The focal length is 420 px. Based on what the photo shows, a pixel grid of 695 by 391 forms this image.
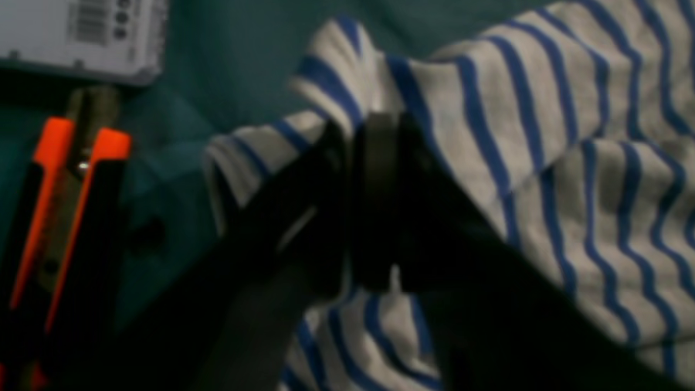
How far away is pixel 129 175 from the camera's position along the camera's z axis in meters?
0.191

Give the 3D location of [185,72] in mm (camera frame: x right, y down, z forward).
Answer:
(-72, -55, 190)

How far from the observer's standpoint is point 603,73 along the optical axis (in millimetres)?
170

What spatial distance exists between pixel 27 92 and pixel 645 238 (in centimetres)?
28.5

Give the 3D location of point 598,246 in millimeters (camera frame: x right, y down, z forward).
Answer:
(111, 23, 181)

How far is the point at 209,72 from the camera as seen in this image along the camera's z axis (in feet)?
0.626

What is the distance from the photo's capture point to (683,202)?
18.2 cm

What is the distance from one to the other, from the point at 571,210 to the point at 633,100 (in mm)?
58

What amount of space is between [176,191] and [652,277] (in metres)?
0.218

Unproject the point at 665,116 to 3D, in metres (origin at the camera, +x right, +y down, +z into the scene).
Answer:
(0.147, -0.037, 0.184)

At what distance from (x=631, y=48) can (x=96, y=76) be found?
22.7 centimetres

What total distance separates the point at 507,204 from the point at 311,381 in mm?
106

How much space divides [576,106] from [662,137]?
0.051 meters

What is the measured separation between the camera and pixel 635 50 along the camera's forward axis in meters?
0.174

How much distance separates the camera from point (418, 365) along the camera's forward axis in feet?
0.518

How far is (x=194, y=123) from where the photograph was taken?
191 mm

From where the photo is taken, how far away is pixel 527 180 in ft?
0.569

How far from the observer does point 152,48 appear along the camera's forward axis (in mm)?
174
